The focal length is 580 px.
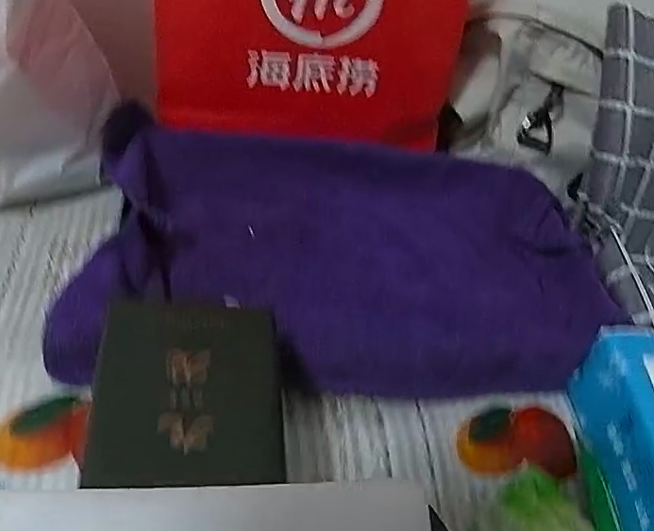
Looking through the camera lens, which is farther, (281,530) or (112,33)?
(112,33)

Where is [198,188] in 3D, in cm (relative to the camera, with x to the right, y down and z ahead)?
(-9.3, -5.8, 42.0)

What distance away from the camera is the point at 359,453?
11.35 inches

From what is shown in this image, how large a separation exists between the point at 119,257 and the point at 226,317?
90 millimetres

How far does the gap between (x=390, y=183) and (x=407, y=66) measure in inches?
3.75

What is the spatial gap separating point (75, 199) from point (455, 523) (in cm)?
33.4

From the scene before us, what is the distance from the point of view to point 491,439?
312 mm

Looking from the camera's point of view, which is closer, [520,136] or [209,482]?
[209,482]

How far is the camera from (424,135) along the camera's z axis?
470mm

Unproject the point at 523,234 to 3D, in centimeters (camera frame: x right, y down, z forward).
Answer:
(15.9, -2.9, 45.0)

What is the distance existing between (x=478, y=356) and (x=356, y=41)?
0.784ft

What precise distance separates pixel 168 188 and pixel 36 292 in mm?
129

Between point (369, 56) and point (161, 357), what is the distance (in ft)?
0.946

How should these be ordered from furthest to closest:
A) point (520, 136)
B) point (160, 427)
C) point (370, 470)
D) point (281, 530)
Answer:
1. point (520, 136)
2. point (370, 470)
3. point (160, 427)
4. point (281, 530)

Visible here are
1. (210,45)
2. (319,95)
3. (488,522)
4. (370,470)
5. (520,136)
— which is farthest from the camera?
(520,136)

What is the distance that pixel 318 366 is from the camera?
293mm

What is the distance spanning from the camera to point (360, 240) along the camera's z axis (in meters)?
0.416

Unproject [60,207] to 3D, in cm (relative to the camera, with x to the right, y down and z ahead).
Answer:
(-18.9, -4.7, 38.8)

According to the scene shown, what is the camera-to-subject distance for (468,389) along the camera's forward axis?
1.060 ft

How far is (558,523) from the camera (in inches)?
9.58

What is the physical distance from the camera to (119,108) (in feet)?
1.350

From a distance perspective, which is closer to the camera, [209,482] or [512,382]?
[209,482]

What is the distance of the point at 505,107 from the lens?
19.01 inches
